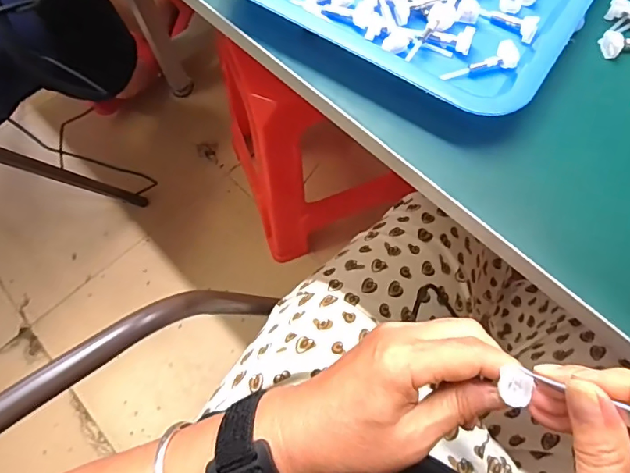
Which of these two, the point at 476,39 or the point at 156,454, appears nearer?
the point at 156,454

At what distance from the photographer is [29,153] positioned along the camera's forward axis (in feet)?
4.113

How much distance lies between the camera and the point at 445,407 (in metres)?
0.256

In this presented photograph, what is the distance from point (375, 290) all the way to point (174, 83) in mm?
993

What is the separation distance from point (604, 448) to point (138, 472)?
0.768 ft

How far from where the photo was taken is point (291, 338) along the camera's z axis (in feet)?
1.575

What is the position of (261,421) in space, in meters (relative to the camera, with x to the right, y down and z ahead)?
(-0.027, 0.098, 0.274)

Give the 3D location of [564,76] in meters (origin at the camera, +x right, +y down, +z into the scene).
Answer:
(0.185, -0.118, 0.322)

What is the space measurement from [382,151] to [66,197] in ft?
3.638

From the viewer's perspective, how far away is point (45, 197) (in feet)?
4.051

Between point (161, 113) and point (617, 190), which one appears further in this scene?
point (161, 113)

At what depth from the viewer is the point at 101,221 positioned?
1151 mm

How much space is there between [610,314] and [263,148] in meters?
0.559

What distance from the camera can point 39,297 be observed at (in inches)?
44.03

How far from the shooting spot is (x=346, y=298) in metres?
0.494

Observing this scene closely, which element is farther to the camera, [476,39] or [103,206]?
[103,206]

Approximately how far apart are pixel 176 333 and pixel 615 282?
34.85 inches

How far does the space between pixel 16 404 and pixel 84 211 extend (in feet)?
2.912

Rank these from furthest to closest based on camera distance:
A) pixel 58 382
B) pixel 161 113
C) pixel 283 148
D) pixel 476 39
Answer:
pixel 161 113, pixel 283 148, pixel 58 382, pixel 476 39

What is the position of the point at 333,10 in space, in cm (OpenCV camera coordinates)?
(1.5, -17.4, 34.5)

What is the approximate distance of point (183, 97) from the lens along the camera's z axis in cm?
131.2

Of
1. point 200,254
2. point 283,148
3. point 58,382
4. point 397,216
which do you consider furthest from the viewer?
point 200,254

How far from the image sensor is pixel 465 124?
309 millimetres
